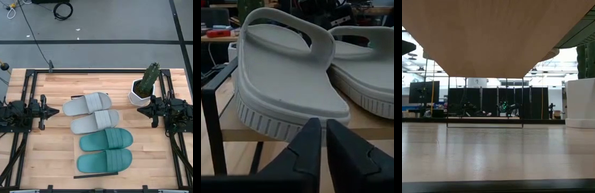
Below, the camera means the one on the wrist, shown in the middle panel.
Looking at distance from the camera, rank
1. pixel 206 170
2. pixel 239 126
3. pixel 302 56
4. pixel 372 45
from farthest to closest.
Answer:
1. pixel 206 170
2. pixel 372 45
3. pixel 302 56
4. pixel 239 126

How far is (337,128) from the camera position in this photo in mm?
92

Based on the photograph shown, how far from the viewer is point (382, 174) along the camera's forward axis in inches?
2.27

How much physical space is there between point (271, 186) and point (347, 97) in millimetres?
229

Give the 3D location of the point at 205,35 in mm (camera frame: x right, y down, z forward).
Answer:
(-894, -599, 2228)

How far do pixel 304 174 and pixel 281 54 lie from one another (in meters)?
0.210

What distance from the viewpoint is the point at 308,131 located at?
0.289ft

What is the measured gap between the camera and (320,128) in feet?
0.306

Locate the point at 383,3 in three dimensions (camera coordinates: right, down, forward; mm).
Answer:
(883, -956, 2312)

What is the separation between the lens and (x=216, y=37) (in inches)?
83.57

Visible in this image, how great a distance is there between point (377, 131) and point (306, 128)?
0.136 meters

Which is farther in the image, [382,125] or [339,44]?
[339,44]

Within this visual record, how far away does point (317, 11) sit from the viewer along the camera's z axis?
56.2 centimetres

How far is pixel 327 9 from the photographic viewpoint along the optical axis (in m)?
0.567

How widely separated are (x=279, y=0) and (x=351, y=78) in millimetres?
4896

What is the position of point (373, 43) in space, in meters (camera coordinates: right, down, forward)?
(0.102, -0.071, 0.303)

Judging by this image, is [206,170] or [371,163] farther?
[206,170]

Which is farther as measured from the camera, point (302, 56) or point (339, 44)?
point (339, 44)

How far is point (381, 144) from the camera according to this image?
423 millimetres

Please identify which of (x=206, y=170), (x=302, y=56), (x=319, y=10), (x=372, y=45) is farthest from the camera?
(x=319, y=10)

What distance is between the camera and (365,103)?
0.223 m

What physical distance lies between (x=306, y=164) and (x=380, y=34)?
0.887ft

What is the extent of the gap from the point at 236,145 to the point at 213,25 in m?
2.581
